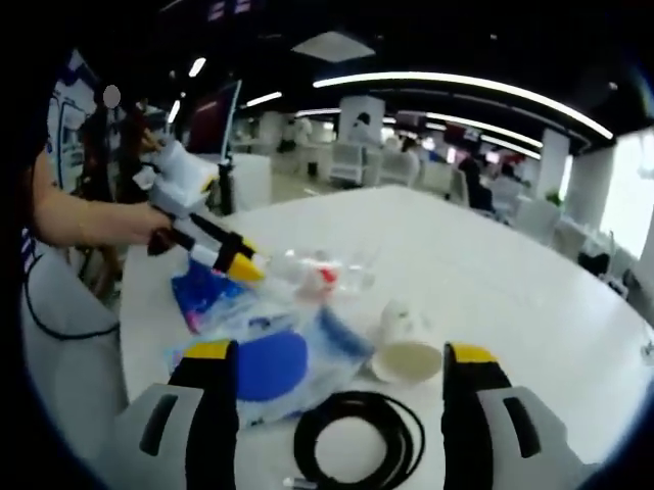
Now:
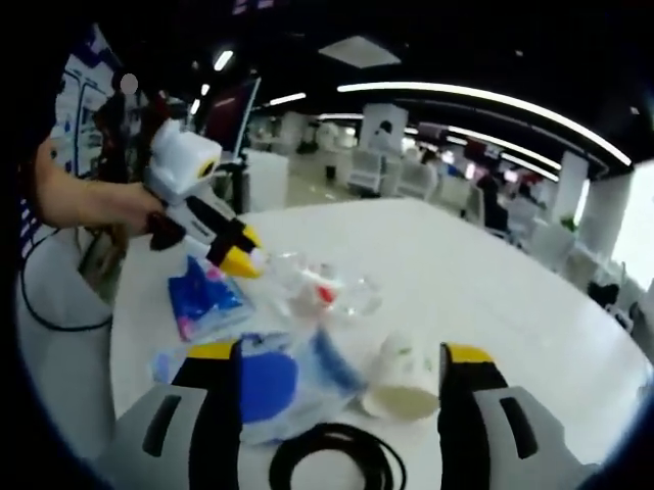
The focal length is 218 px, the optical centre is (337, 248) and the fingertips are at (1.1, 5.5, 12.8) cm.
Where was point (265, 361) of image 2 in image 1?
[274, 342]
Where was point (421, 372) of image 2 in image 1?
[421, 330]
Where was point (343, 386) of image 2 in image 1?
[351, 354]
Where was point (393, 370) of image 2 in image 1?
[395, 329]
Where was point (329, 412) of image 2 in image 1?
[342, 380]
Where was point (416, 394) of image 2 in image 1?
[420, 350]
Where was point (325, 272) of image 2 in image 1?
[321, 257]
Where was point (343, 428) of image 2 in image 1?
[357, 394]
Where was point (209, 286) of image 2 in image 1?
[215, 278]
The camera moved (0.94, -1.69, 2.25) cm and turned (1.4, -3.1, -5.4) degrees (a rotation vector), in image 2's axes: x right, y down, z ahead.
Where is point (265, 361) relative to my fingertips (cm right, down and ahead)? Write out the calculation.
In image 1: (274, 342)
Lens distortion: too large to triangulate
Depth ≈ 19.5 cm
Right of the camera ≈ -7.5 cm
Down from the camera ≈ 11.7 cm
Offset = (right, down, depth) − fingertips = (-7.5, 11.7, 19.5) − (1.1, 5.5, 12.8) = (-8.6, 6.2, 6.7) cm
Between the fingers? no
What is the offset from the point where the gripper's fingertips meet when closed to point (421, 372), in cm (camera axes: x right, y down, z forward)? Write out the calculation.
In image 1: (421, 330)
Lens distortion: too large to triangulate
Depth ≈ 15.3 cm
Right of the camera ≈ 7.1 cm
Down from the camera ≈ 10.5 cm
Offset = (right, down, depth) − fingertips = (7.1, 10.5, 15.3) − (1.1, 5.5, 12.8) = (6.0, 5.0, 2.5) cm
Between the fingers? no
